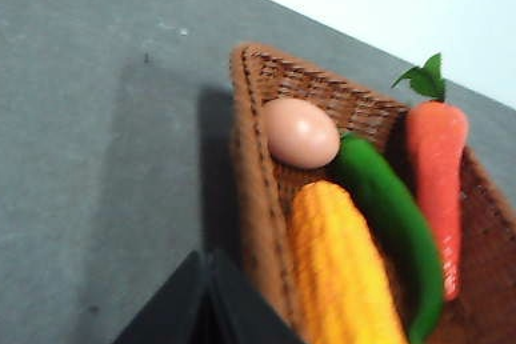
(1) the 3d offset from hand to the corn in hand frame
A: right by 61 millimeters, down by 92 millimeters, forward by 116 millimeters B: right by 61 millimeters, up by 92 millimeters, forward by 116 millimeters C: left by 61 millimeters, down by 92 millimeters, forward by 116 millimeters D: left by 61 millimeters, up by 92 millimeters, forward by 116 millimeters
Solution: A
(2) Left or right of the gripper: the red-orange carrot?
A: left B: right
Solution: B
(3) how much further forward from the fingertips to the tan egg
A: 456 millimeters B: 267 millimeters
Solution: B
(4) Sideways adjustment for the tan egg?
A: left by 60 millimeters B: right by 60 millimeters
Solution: B
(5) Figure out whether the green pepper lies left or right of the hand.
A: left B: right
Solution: B
